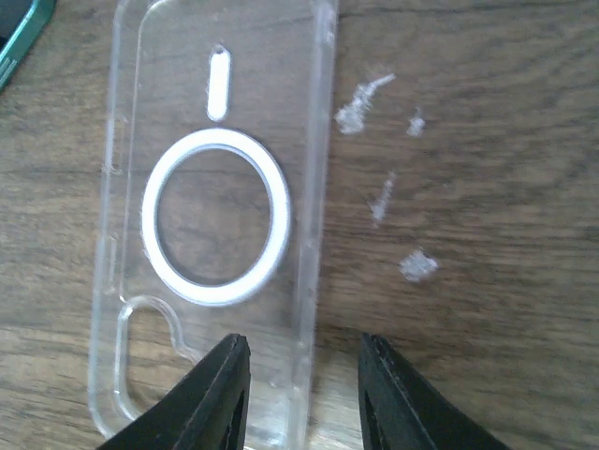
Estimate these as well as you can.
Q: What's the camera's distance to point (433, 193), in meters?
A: That's 0.094 meters.
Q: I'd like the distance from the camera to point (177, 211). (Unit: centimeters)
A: About 12.3 centimeters.
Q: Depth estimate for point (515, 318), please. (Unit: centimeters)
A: I'd say 8.7 centimeters.
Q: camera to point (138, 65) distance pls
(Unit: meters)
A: About 0.130 meters.
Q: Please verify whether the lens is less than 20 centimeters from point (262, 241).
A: yes
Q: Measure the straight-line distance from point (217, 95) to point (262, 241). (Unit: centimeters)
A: About 4.9 centimeters, straight-line.
